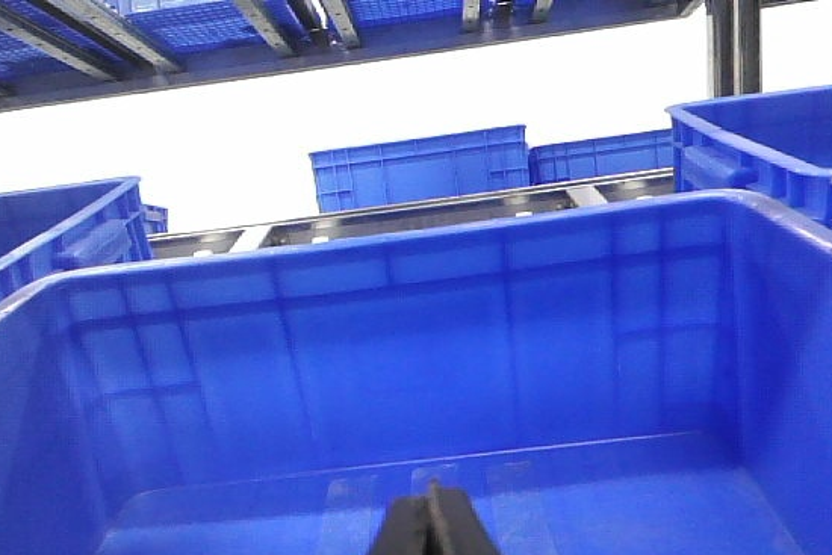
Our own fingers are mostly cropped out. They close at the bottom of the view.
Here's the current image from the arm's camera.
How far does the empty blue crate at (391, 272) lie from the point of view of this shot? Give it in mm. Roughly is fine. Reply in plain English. Relative to the camera, the empty blue crate at (391, 272) sits at a depth of 450 millimetres.
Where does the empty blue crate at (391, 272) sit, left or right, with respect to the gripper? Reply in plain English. To bring the tool in line with the empty blue crate at (391, 272), nudge it left.
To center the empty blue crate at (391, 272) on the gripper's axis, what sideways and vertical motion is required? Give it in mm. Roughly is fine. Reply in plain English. The sideways and vertical offset from the gripper's axis to the empty blue crate at (391, 272) is 20 millimetres to the left and 46 millimetres down.
